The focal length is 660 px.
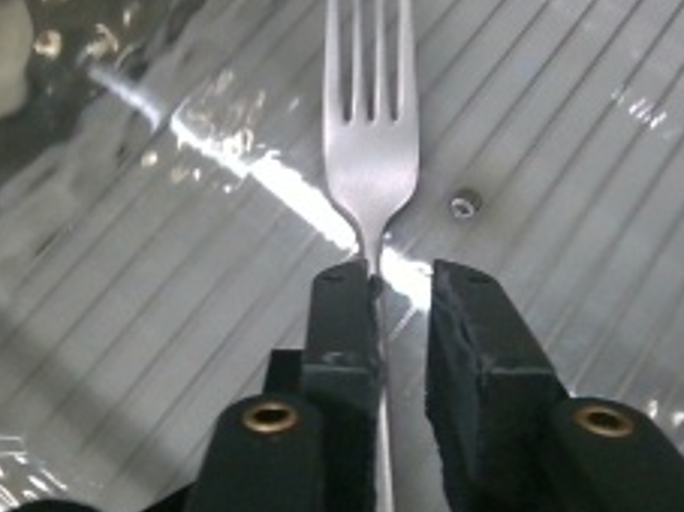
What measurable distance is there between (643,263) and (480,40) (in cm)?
7.3

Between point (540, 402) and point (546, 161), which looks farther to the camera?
point (546, 161)

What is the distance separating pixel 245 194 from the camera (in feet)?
0.539

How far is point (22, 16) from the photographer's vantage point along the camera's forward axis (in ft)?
0.407

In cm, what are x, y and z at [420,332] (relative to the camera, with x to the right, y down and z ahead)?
(1.9, 1.8, 15.7)

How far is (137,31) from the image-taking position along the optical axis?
15.0 centimetres

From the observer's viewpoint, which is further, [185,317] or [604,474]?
[185,317]

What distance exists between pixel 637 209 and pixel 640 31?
0.054 metres

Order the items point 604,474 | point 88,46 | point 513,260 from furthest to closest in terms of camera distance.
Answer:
point 513,260 → point 88,46 → point 604,474

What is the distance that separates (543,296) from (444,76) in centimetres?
6.4

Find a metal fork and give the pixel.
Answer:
(375, 158)

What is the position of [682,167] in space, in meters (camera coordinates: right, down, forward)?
(0.090, -0.023, 0.173)

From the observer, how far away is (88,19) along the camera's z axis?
137 mm

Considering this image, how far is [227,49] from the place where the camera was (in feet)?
0.571

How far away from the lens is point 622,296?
0.162m

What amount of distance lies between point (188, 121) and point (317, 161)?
0.035 meters

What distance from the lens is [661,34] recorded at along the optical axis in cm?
18.4

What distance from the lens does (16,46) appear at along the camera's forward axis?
127mm
